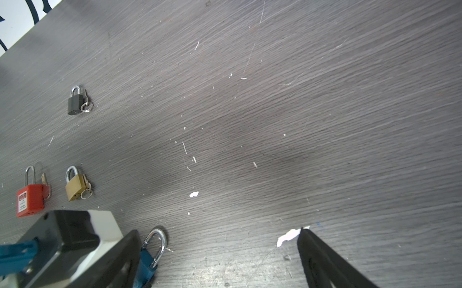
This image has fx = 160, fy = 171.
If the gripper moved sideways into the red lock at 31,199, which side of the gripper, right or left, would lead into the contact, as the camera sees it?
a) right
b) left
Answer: b)
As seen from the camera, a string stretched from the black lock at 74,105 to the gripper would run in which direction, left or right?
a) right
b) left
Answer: a)
